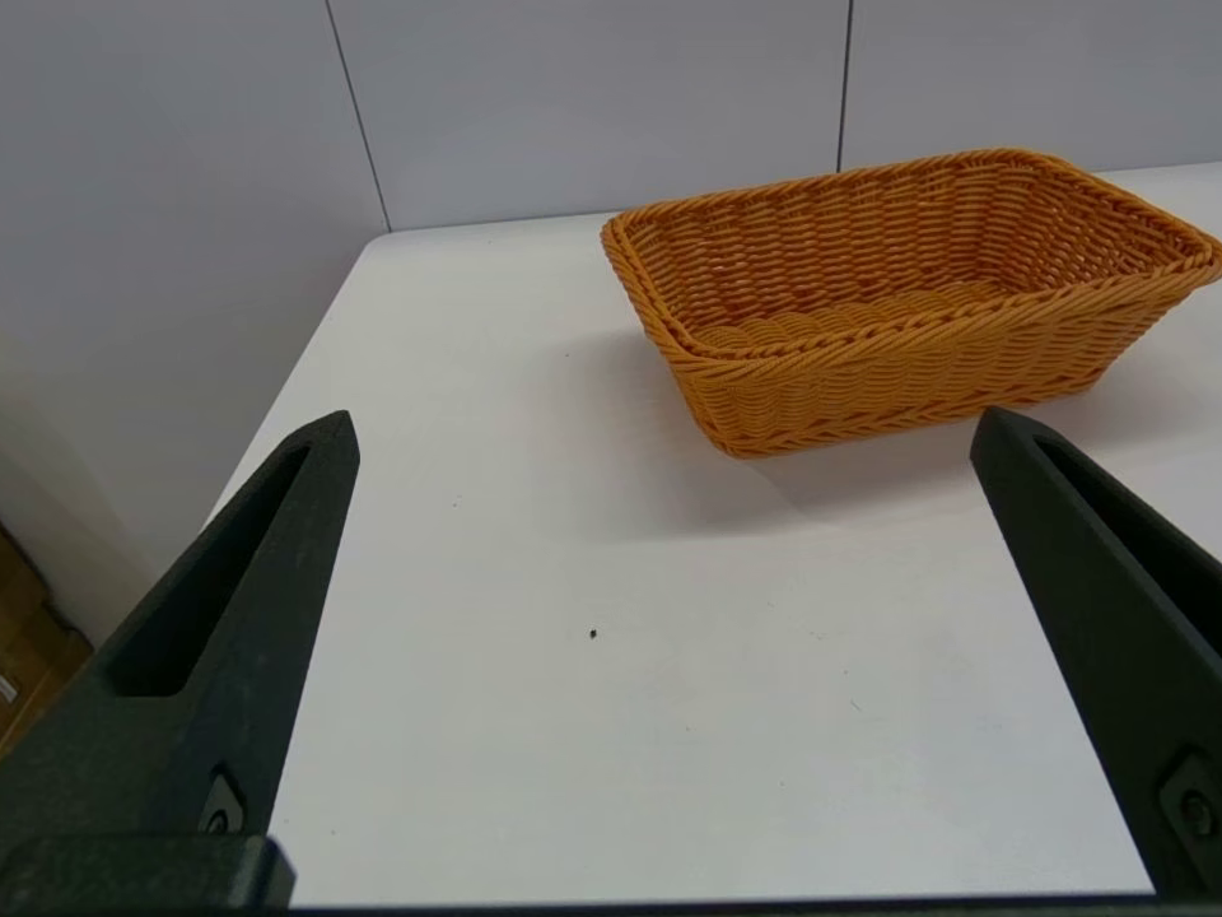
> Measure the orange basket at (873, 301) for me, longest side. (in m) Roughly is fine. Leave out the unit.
0.30
